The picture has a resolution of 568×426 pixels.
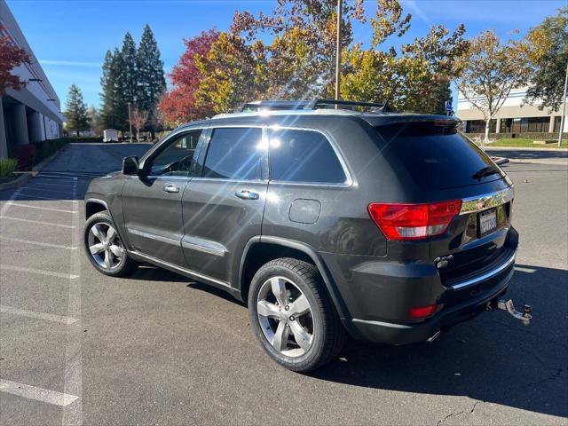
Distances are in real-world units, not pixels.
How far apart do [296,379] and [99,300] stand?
2464 millimetres

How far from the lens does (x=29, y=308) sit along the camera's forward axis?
14.3 feet

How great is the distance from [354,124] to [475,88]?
4289cm

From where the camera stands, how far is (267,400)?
9.52 ft

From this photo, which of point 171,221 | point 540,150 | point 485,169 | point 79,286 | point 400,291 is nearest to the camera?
point 400,291

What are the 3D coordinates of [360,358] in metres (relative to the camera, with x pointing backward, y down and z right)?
(-3.45, 1.14, 0.60)

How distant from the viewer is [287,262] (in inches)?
125

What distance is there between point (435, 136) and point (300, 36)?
2025 centimetres

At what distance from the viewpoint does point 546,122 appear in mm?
55688

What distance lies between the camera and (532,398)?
9.55 feet

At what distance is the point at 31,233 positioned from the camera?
7652 millimetres

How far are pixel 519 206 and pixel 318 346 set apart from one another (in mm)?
8702

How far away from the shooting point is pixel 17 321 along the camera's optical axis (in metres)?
4.05

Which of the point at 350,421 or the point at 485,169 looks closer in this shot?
the point at 350,421

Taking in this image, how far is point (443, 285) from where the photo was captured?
2.77 meters

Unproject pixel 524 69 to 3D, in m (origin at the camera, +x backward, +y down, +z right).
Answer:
(-36.25, -11.74, 19.66)

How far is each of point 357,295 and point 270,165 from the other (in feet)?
4.05

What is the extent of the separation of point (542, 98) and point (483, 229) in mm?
52884

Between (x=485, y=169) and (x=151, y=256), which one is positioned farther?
(x=151, y=256)

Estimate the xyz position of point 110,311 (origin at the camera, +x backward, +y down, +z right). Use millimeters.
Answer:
(-4285, 958, -1680)

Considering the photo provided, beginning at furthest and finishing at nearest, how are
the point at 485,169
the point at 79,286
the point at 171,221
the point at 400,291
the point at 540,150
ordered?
the point at 540,150 → the point at 79,286 → the point at 171,221 → the point at 485,169 → the point at 400,291

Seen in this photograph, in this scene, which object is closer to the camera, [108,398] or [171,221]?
[108,398]

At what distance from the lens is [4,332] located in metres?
3.83
